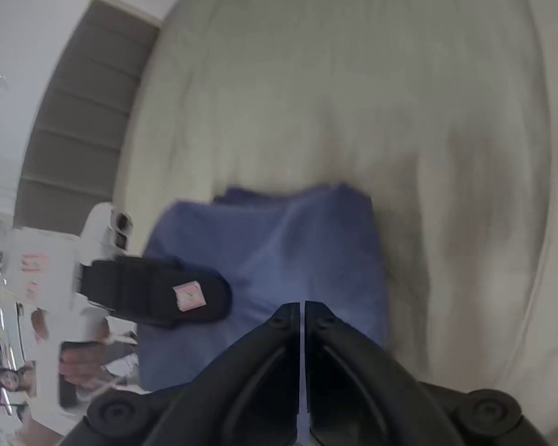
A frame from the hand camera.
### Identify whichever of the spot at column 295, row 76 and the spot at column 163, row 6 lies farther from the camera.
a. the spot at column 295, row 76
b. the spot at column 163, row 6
b.

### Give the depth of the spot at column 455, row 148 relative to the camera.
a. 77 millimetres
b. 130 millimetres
b.

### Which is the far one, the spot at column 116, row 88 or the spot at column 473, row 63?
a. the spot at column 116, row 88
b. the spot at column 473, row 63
a.

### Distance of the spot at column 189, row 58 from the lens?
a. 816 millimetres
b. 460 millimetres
b.

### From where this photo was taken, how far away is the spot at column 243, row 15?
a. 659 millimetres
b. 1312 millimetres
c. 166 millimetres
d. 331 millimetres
d.

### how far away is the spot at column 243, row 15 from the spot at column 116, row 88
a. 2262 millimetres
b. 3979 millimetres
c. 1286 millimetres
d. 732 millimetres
d.

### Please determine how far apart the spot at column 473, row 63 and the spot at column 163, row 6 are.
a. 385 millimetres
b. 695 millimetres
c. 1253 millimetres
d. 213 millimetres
c.

